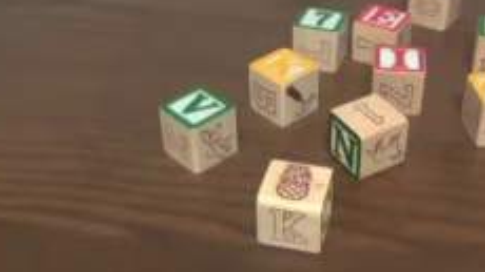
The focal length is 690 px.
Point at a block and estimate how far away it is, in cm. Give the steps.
Position in the image: (199, 121)
Edge pixels: (165, 146), (235, 111)
Size in the image = √((235 − 165)² + (146 − 111)²) = 78 px
True size ≈ 4.3 cm
Distance from the camera = focal length × true size ÷ size in the image = 690 × 4.3 ÷ 78 = 38.0 cm
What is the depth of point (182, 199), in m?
0.350
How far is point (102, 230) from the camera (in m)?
0.332
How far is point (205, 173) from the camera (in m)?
0.367
